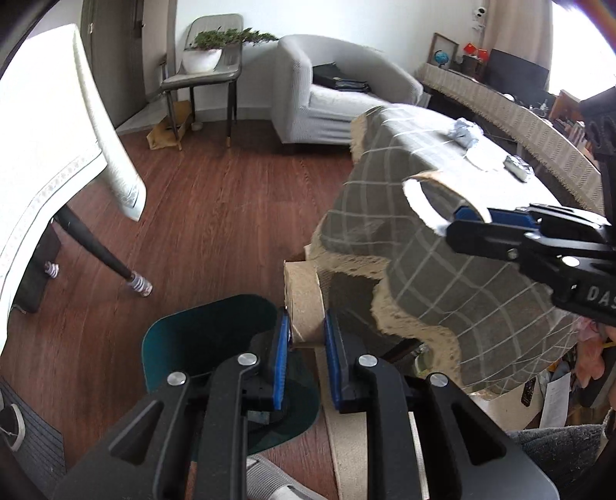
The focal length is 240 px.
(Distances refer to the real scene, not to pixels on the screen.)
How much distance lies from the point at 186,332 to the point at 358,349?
1.151 ft

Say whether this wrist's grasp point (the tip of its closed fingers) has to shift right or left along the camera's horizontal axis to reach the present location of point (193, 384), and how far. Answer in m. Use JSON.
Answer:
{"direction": "left", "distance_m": 0.038}

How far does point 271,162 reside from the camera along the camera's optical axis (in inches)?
43.35

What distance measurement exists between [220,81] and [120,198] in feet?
2.998

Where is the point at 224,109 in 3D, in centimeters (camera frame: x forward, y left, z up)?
(136.5, 57.2, 102.5)

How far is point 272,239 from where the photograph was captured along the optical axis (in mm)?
790

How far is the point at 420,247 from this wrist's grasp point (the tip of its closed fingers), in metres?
0.129

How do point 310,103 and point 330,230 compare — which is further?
point 310,103

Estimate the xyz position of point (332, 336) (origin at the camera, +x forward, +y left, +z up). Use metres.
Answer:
(0.097, -0.011, -0.035)

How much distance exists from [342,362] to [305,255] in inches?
24.84

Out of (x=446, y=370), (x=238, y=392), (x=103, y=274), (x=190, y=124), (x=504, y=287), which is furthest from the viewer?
(x=190, y=124)

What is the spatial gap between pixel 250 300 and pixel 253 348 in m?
0.267

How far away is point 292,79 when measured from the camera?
30.44 inches

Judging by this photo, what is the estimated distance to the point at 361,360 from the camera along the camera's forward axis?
0.078m

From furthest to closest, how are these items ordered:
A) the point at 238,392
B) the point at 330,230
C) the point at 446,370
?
the point at 330,230 > the point at 446,370 > the point at 238,392

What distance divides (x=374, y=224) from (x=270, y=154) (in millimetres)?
1038

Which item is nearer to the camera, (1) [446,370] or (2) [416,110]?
(1) [446,370]

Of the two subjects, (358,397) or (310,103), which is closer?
(358,397)

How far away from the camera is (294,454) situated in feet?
1.319

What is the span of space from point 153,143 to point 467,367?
64.99 inches

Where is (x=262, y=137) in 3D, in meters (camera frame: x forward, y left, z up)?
(1.281, 0.260, 0.709)

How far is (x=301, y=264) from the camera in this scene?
134 mm

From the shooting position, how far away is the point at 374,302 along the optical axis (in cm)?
26.0

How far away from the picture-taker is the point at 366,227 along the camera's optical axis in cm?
28.1

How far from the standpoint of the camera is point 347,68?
110.5 centimetres

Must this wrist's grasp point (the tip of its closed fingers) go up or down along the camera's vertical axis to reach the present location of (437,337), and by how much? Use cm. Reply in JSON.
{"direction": "down", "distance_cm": 5.9}

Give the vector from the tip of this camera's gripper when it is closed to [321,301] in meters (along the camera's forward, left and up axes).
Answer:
(-0.012, -0.008, 0.011)
